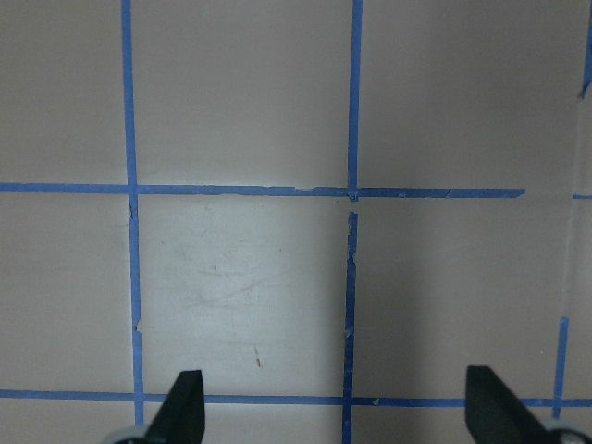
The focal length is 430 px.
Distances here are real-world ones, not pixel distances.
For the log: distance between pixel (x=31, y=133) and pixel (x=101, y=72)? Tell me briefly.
Somewhere around 10.2 centimetres.
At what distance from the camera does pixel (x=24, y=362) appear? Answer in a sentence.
It's roughly 49.4 centimetres from the lens.
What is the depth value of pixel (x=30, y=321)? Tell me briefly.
Looks like 48.8 centimetres.
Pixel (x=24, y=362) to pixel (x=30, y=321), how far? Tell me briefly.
~5.0 centimetres
